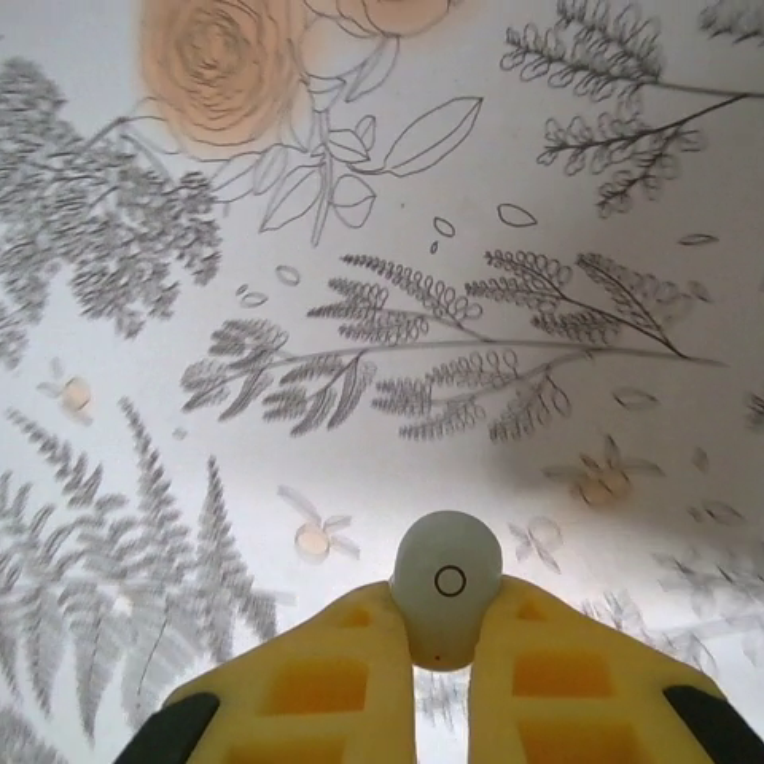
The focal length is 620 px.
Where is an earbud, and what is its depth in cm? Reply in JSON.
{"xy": [446, 581], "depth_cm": 8.2}
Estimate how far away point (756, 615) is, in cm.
10.4
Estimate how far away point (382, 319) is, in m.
0.120
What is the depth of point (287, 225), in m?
0.123
